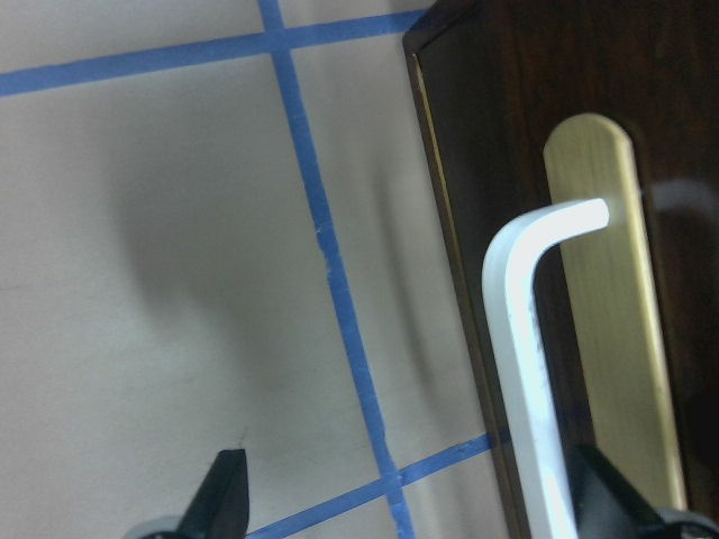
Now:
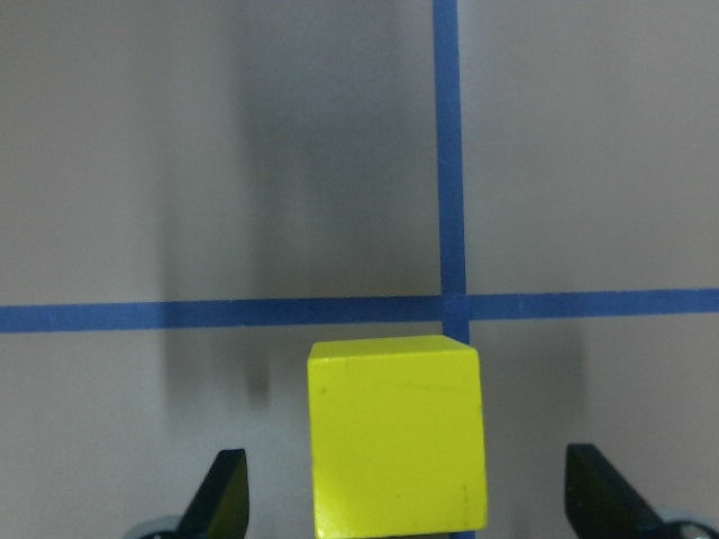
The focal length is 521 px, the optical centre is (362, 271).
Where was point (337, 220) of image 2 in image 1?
out of view
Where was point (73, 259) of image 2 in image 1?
out of view
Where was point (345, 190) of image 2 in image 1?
out of view
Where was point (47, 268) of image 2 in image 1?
out of view
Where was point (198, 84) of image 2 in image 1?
out of view
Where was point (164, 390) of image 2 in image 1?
out of view
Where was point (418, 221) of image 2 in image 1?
out of view
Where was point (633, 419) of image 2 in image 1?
out of view
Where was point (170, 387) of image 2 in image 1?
out of view
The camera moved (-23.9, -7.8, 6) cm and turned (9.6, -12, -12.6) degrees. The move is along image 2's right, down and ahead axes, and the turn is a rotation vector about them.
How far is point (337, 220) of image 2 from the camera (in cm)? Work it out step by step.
In image 1: out of view, so can't triangulate
Depth ≈ 19.4 cm
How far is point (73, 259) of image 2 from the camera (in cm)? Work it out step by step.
In image 1: out of view, so can't triangulate
Depth ≈ 18.8 cm
